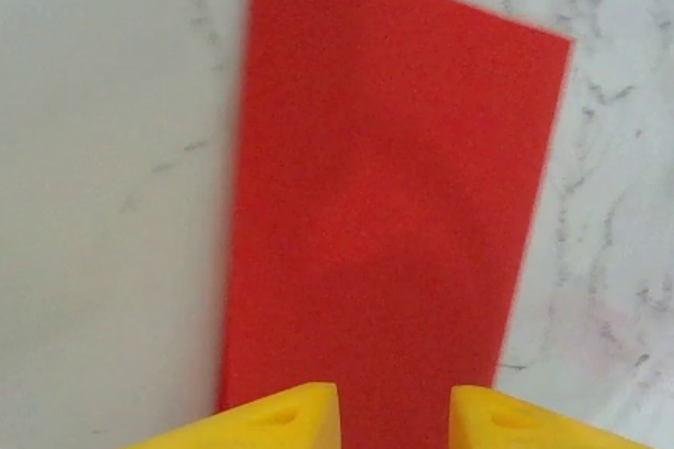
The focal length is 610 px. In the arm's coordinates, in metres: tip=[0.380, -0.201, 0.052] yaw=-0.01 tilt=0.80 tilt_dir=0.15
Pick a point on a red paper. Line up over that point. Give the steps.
Red paper: at (400, 105)
Where the gripper would land: (253, 320)
Error right in the picture: about 0.040 m
Error up in the picture: about 0.036 m
Picture right, in the arm's axes = (cos(yaw), sin(yaw)) = (cos(-0.01), sin(-0.01)) = (1.000, -0.010)
Picture up, in the arm's axes = (-sin(yaw), cos(yaw)) = (0.010, 1.000)
Move = error right * picture right + error up * picture up = 0.040 * (1.000, -0.010) + 0.036 * (0.010, 1.000) = (0.040, 0.036) m
New position = tip + move = (0.380, -0.201) + (0.040, 0.036) = (0.420, -0.165) m
Length of the move = sqrt(0.040^2 + 0.036^2) = 0.054 m
Already lined up (within 0.02 m)? 0.054 >= 0.02, so no
